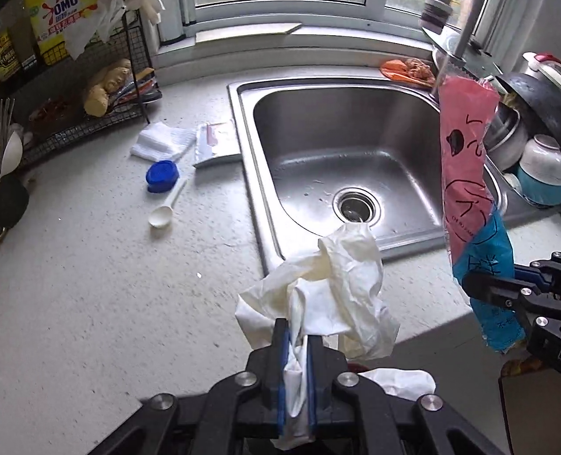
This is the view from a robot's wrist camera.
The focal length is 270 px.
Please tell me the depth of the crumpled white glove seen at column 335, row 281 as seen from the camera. ~0.118 metres.
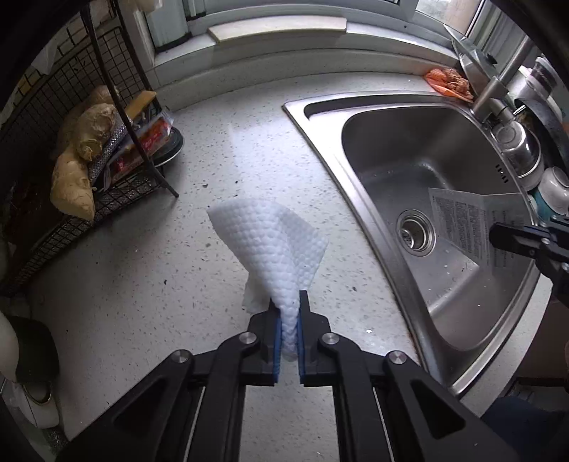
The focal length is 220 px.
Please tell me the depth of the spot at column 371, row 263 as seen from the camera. ~0.172 metres.
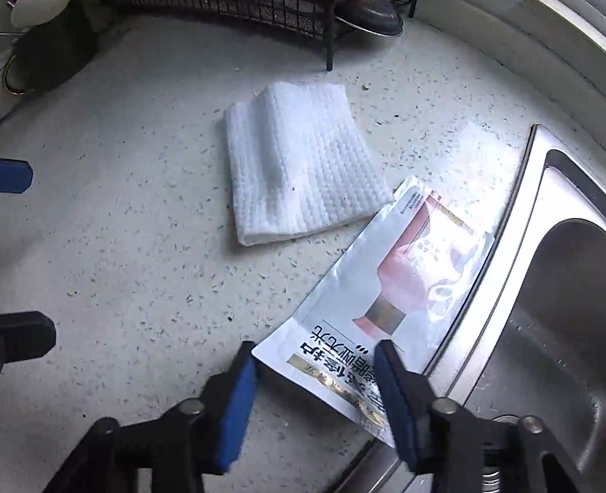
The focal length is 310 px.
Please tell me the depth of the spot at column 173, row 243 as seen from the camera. ~0.138 metres.
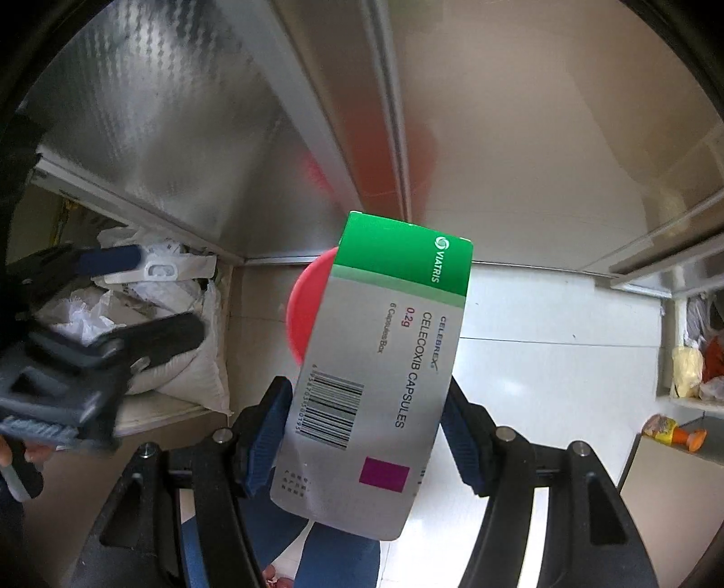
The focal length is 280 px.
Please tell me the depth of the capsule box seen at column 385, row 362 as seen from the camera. ~0.094 metres.
